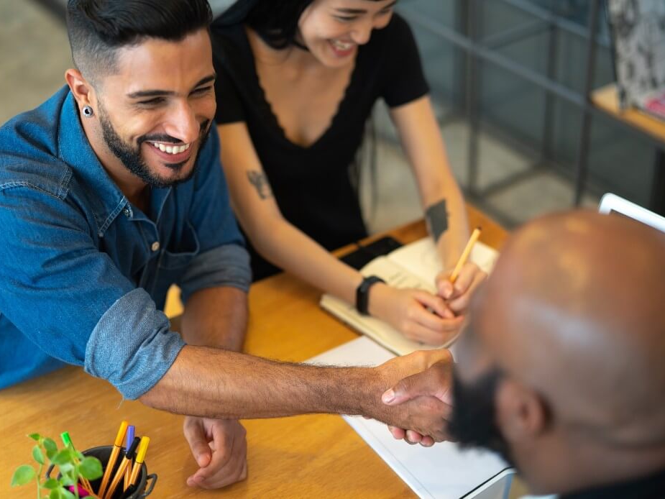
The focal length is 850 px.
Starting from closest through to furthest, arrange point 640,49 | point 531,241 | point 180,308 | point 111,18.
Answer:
point 531,241 → point 111,18 → point 180,308 → point 640,49

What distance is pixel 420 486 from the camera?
1227 mm

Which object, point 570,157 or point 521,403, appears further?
point 570,157

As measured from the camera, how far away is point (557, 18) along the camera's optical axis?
3178mm

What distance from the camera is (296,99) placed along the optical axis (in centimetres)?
184

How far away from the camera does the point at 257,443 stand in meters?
1.32

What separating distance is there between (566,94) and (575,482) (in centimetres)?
222

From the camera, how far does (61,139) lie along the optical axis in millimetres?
1309

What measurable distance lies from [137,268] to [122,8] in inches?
18.7

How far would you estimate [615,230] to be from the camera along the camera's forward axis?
729 millimetres

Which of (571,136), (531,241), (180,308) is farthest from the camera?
(571,136)

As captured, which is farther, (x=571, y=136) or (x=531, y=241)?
(x=571, y=136)

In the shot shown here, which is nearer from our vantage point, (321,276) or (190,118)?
(190,118)

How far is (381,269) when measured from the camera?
1.69 meters

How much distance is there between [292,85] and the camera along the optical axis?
1828 millimetres

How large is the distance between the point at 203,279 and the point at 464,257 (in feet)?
1.57

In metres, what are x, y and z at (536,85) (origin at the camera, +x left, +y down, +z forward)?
(-0.81, -0.65, 3.40)

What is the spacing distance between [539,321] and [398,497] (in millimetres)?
586

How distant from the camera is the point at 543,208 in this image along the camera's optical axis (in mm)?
3326

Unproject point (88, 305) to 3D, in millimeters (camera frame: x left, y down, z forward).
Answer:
(344, 79, 1194)

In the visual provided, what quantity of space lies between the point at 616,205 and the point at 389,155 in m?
2.52

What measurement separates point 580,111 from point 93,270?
8.07 feet

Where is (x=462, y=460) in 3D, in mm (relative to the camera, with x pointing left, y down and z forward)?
(-193, 313, 1267)
